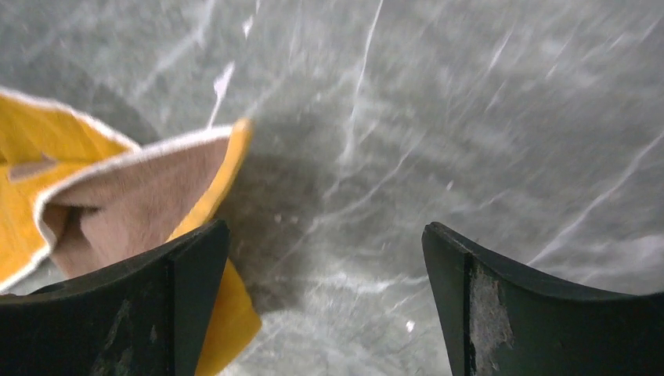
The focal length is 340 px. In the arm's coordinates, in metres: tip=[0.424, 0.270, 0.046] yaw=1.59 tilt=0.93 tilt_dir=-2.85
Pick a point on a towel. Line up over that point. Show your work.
Towel: at (102, 196)
Going straight down, the gripper lands at: (351, 222)
Offset right in the picture ≈ -0.144 m
Offset up in the picture ≈ 0.014 m
Picture right, in the arm's axes = (cos(yaw), sin(yaw)) = (cos(1.59), sin(1.59)) = (-0.019, 1.000)
Picture up, in the arm's axes = (-sin(yaw), cos(yaw)) = (-1.000, -0.019)
Move = offset right × picture right + offset up × picture up = -0.144 × (-0.019, 1.000) + 0.014 × (-1.000, -0.019) = (-0.011, -0.144) m
Goal = tip + move = (0.424, 0.270) + (-0.011, -0.144) = (0.413, 0.126) m
Distance to move = √((-0.011)² + (-0.144)²) = 0.144 m
Lined up to begin with (within 0.02 m)? 0.144 ≥ 0.02, so no
